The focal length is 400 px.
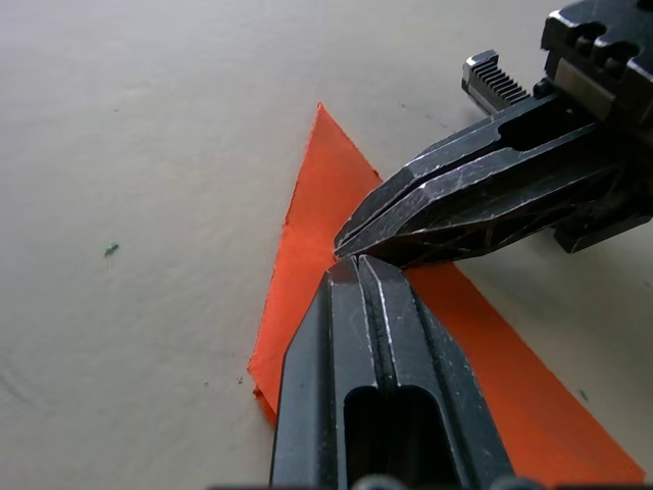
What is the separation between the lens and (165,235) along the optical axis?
4.55 inches

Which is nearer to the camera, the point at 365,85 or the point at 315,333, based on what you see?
the point at 315,333

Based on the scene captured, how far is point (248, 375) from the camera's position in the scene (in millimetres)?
98

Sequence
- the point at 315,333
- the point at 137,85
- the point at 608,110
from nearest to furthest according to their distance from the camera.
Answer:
the point at 315,333
the point at 608,110
the point at 137,85

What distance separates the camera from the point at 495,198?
3.86 inches

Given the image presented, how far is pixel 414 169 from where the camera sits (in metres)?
0.106

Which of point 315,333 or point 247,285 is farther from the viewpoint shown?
point 247,285

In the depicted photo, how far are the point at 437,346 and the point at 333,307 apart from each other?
0.019 metres

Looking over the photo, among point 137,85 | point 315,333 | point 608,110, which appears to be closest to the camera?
point 315,333

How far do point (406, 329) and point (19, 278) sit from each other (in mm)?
97

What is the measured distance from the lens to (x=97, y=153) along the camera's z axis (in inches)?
4.97

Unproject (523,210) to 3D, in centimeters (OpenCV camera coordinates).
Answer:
(4.8, -0.8, 9.7)

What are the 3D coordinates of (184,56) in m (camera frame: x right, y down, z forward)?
(-0.057, -0.075, 0.159)

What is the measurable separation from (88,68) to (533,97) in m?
0.150

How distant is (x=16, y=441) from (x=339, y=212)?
97mm

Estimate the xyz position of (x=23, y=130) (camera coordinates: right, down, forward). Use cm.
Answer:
(-9.5, -3.6, 12.5)

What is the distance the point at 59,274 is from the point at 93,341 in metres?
0.022

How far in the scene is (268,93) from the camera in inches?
6.18

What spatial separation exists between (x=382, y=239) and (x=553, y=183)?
0.043 m

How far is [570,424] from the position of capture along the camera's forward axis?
103 millimetres

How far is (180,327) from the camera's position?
0.334ft

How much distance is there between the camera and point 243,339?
0.103 meters
